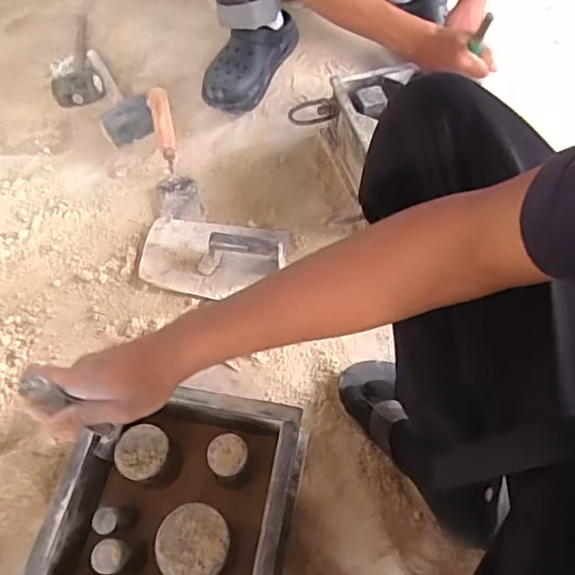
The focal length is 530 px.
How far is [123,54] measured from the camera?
1102 mm

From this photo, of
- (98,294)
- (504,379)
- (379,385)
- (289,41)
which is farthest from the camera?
(289,41)

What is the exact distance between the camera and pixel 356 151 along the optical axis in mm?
827

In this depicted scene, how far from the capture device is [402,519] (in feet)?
2.148

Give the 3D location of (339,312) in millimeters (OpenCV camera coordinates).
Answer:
(40, 19, 405)

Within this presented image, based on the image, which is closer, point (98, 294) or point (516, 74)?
point (98, 294)

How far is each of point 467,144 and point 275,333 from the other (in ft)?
0.747

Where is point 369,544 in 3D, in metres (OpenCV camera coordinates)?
(0.099, 0.310, 0.642)

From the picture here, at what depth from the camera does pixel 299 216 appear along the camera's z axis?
0.894 meters

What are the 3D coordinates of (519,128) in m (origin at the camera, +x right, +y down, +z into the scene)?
(0.200, -0.137, 0.456)

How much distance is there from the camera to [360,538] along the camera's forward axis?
644mm

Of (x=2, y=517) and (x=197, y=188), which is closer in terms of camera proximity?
(x=2, y=517)

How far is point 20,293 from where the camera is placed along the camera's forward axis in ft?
2.704

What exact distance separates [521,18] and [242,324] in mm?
1041

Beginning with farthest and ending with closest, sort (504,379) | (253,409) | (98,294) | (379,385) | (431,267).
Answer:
(98,294), (379,385), (253,409), (504,379), (431,267)

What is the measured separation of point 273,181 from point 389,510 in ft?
1.792

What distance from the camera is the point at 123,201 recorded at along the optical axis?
92.4 centimetres

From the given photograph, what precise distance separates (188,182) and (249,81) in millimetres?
222

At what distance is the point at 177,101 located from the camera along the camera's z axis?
104.5 centimetres

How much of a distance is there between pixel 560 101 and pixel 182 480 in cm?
100.8

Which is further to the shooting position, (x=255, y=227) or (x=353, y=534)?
(x=255, y=227)

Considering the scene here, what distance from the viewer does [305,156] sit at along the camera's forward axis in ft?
3.069

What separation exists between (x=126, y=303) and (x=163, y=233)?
129 mm
